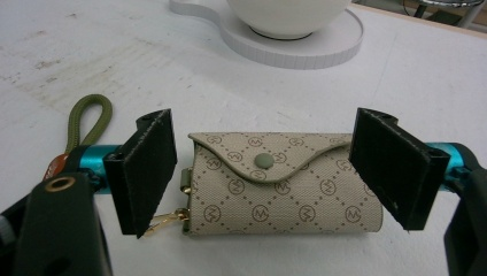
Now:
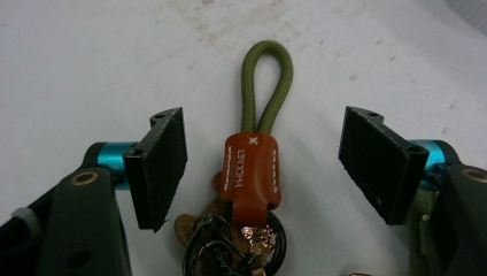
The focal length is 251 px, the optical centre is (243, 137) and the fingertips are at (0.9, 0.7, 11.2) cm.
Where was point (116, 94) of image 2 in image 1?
out of view
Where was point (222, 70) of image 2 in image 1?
[58, 122]
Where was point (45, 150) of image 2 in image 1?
out of view
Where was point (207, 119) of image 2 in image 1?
[42, 157]
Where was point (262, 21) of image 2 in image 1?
[95, 83]
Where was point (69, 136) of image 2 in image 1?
out of view
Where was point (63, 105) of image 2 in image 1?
out of view
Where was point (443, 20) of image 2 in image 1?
[226, 56]
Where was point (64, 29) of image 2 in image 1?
out of view
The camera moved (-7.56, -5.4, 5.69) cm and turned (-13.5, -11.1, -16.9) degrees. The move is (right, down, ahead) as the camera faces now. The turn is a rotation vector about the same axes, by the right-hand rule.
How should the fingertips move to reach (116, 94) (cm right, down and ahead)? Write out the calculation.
Match in image 1: out of view, so can't triangulate
Depth ≈ 13.4 cm
Right of the camera = (x − centre x) × depth ÷ focal length = (116 − 243) × 13.4 ÷ 251 = -6.8 cm
Down from the camera = (y − centre y) × depth ÷ focal length = (94 − 137) × 13.4 ÷ 251 = -2.3 cm
Offset = (right, down, depth) − fingertips = (-6.8, -2.3, 13.4) − (0.9, 0.7, 11.2) = (-7.7, -3.0, 2.2) cm
Would closing now pinch that exact spot? no
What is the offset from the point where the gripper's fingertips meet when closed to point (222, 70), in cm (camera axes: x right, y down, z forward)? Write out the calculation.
Match in image 1: (58, 122)
Lens distortion: small
With the camera's turn undone = (58, 122) rotated by (13.5, 11.1, 16.9) degrees = (135, 22)
Disparity in x = 135 − 222 = -87 px
Pixels from centre = 135 − 243 = -108 px
Depth = (focal length × move right − pixels from centre × move ahead) ÷ disparity = (251 × (-7.56) − (-108) × 5.69) ÷ (-87) = (-1897.56 − (-614.52)) ÷ (-87) = -1283.04 ÷ (-87) = 14.7 cm
Right of the camera = (x − centre x) × depth ÷ focal length = (222 − 243) × 14.7 ÷ 251 = -1.2 cm
Down from the camera = (y − centre y) × depth ÷ focal length = (70 − 137) × 14.7 ÷ 251 = -3.9 cm
Offset = (right, down, depth) − fingertips = (-1.2, -3.9, 14.7) − (0.9, 0.7, 11.2) = (-2.1, -4.6, 3.5) cm
Would closing now pinch that exact spot? no
